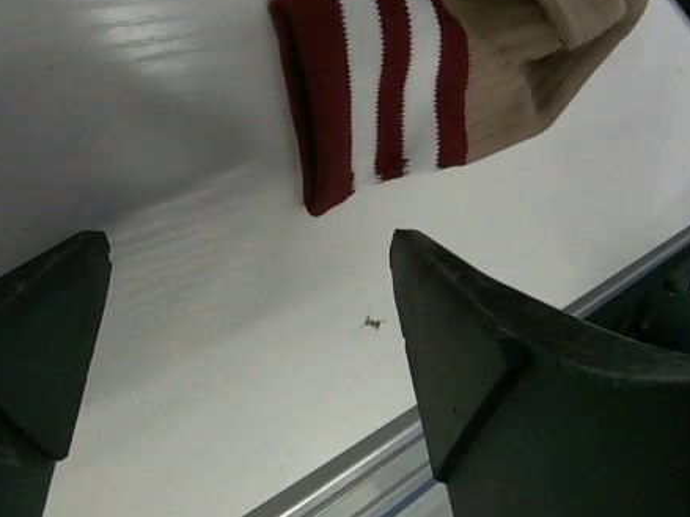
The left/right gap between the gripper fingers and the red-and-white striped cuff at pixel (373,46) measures 35 mm to the right.
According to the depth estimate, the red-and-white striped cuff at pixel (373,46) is 172 mm from the camera.
